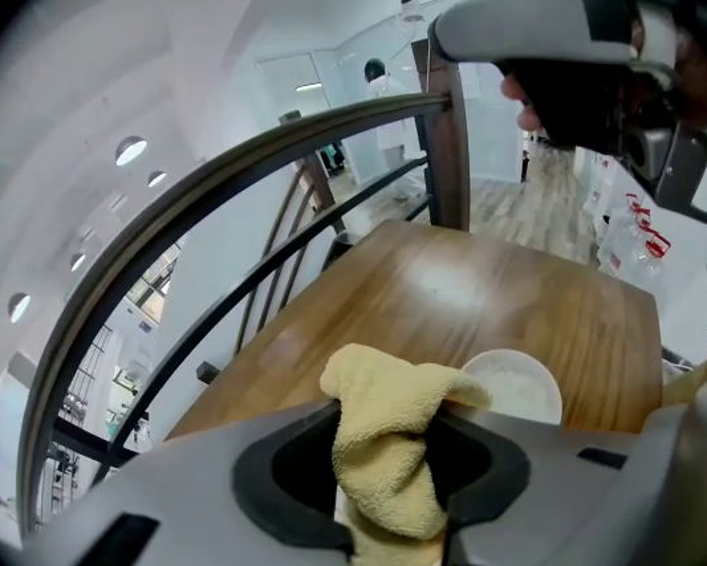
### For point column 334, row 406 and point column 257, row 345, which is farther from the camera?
Point column 257, row 345

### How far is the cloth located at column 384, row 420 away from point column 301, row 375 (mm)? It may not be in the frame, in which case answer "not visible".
231 mm

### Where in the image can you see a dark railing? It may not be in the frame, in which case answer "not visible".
column 256, row 176

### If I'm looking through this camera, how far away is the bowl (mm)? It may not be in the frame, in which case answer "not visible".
130 mm

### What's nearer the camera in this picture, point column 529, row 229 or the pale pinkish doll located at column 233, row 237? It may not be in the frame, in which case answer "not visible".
not visible

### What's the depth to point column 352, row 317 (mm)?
312 mm

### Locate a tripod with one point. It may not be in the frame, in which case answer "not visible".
not visible

